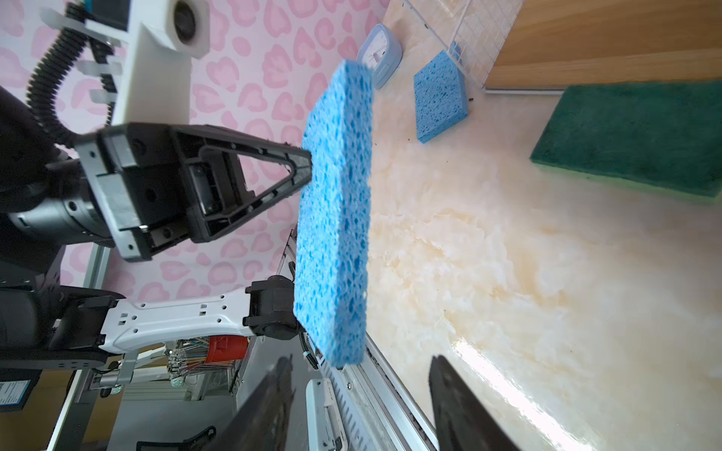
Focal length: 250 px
**Using depth, how far is the spot at pixel <319, 301> from the spot at pixel <570, 188> (centimetres)?**
The Euclidean distance from the spot at pixel <319, 301> to the spot at pixel <570, 188> measures 24.6 centimeters.

**Using depth, how far is the spot at pixel <183, 142> from the spot at pixel <610, 52> (centimetres)?**
The Euclidean distance from the spot at pixel <183, 142> to the spot at pixel <610, 52> measures 34.3 centimeters.

**Using depth, how far is the spot at pixel <456, 335> from the spot at pixel <84, 310> (centimetres)?**
The Euclidean distance from the spot at pixel <456, 335> to the spot at pixel <84, 310> measures 49.6 centimeters.

**Please tell me whether the spot at pixel <456, 335> or the spot at pixel <319, 301> is farther from the camera.**
Comparing the spot at pixel <456, 335> with the spot at pixel <319, 301>, the object at greater depth is the spot at pixel <456, 335>.

**Is the spot at pixel <570, 188> located more distant from the camera compared to the spot at pixel <313, 253>?**
yep

**Which is farther away in this picture, the spot at pixel <84, 310> or the spot at pixel <610, 52>?**
Depth comparison of the spot at pixel <84, 310> and the spot at pixel <610, 52>: the farther is the spot at pixel <84, 310>.

